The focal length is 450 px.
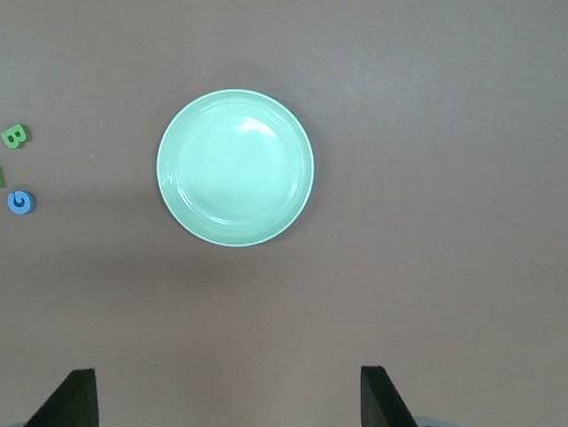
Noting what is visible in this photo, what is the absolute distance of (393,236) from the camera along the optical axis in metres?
0.606

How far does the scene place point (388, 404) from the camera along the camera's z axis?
12.4 centimetres

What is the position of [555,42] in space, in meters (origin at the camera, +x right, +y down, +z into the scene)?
(0.333, -0.210, 0.564)

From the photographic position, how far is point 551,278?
0.621 m

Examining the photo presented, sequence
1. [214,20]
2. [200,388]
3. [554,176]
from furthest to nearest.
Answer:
[200,388] > [554,176] > [214,20]

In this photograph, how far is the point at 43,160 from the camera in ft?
1.894

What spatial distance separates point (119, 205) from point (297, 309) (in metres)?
0.281

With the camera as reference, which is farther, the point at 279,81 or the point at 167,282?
the point at 167,282

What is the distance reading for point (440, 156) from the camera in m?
0.588

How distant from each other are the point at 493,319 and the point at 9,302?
67.9 centimetres

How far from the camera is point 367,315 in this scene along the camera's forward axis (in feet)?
2.052

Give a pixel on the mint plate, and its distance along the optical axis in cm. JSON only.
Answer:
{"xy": [235, 168], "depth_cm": 58.1}

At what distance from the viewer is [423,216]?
60.2cm

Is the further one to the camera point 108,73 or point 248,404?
point 248,404

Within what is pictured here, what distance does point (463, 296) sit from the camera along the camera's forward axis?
623mm

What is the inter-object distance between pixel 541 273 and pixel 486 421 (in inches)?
9.06

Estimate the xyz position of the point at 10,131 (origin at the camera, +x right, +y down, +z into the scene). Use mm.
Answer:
(-359, -108, 565)

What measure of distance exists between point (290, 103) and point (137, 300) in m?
0.341
